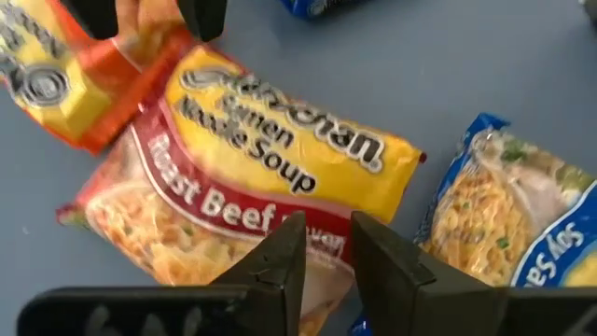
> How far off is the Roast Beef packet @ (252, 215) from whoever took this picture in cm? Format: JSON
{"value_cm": 10.5}
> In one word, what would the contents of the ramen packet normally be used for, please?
Eating
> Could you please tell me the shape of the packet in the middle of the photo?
Roughly rectangular, with crinkled ends
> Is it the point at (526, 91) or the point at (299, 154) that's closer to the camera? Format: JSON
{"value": "point at (299, 154)"}
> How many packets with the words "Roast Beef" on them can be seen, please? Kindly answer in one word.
One
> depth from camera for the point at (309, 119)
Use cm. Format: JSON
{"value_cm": 11.7}
